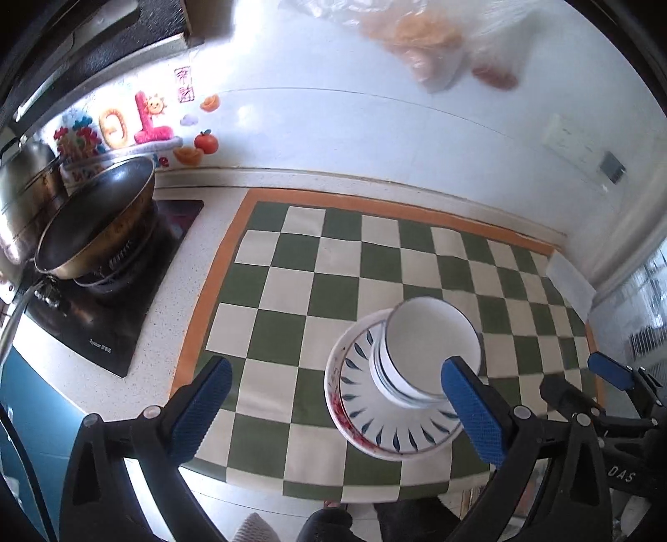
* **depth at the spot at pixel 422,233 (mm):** 514
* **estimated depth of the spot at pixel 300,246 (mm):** 463
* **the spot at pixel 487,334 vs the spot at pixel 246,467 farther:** spot at pixel 487,334
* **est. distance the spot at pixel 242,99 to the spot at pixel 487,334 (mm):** 638
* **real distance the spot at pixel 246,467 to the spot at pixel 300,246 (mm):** 376
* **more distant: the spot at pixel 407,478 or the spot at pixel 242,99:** spot at pixel 242,99
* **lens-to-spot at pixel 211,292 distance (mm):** 395
